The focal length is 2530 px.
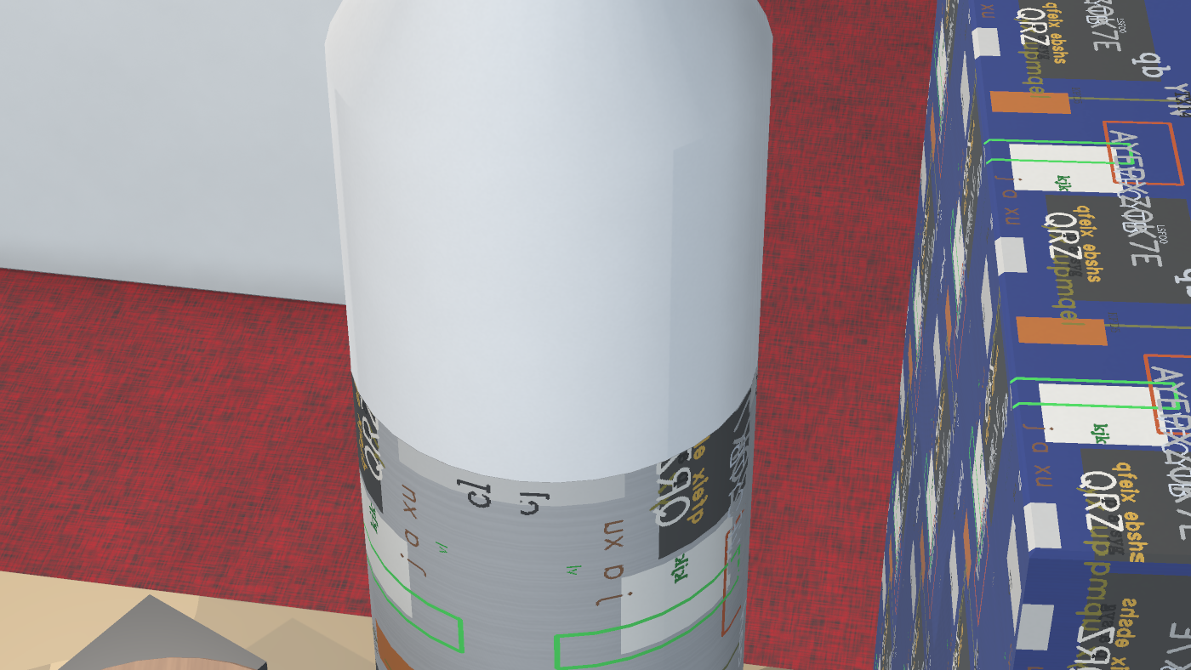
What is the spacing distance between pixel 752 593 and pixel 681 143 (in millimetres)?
1120

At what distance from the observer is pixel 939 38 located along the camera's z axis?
482 millimetres

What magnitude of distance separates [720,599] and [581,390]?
85 mm

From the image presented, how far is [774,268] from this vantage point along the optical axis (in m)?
1.82

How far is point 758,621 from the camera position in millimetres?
1552

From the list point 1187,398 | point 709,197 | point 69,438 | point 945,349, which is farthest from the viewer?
point 69,438

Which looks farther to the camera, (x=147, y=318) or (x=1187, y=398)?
(x=147, y=318)

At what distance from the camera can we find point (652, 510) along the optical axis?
0.53 metres

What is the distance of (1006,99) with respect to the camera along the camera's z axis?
403mm

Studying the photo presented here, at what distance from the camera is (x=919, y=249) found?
20.21 inches

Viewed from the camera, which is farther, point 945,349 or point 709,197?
point 709,197

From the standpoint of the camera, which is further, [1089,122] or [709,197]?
[709,197]

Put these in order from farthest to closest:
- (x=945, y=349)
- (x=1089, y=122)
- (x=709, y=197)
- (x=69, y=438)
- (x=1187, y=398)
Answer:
(x=69, y=438), (x=709, y=197), (x=945, y=349), (x=1089, y=122), (x=1187, y=398)

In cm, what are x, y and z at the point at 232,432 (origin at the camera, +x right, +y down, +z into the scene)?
(-24.2, 6.5, 168.9)

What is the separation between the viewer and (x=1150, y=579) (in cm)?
32.5

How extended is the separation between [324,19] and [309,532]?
33.1 centimetres

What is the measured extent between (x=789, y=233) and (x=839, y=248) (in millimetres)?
40

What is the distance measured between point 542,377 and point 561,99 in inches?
2.42

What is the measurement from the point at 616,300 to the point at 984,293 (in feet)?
0.37

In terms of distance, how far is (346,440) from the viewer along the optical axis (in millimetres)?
1682

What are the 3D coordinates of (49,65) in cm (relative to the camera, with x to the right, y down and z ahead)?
(-36.6, -18.1, 170.0)

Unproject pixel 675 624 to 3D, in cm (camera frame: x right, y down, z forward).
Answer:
(1.7, 6.3, 55.1)

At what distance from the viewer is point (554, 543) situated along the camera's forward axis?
52.3 centimetres
